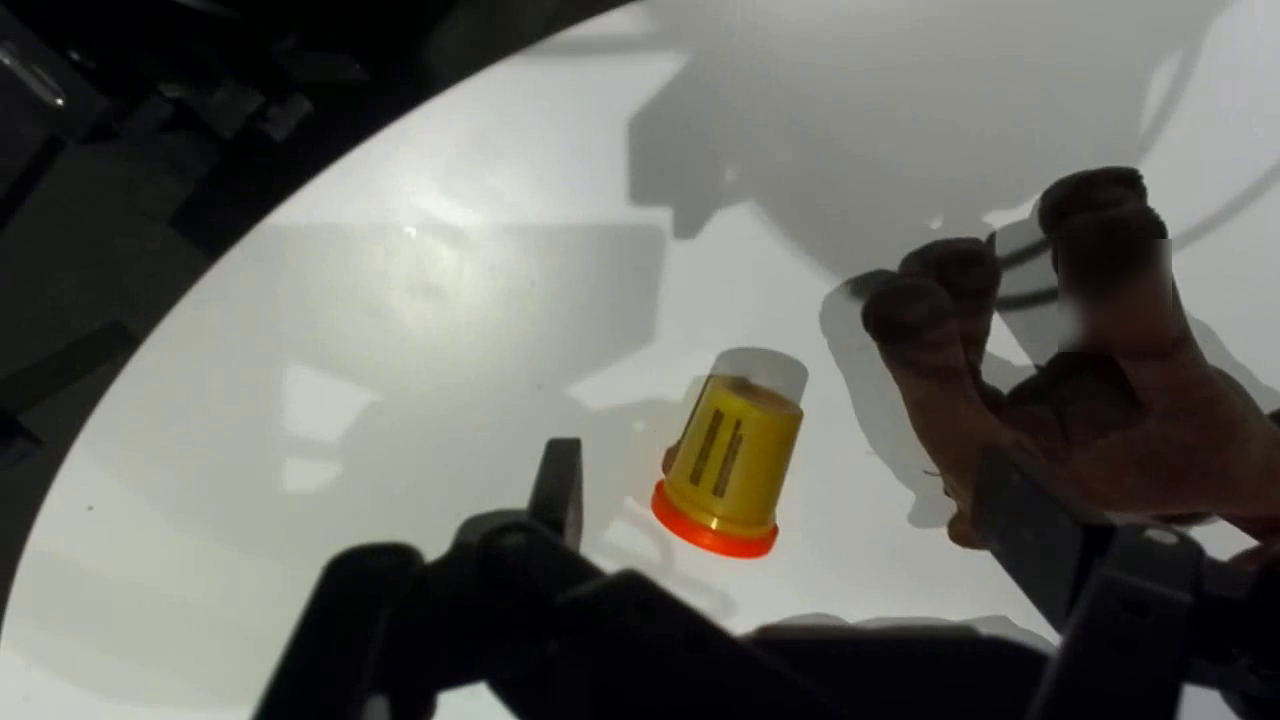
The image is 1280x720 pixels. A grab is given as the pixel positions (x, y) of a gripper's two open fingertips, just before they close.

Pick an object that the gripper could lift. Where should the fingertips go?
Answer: [[650, 434], [802, 465]]

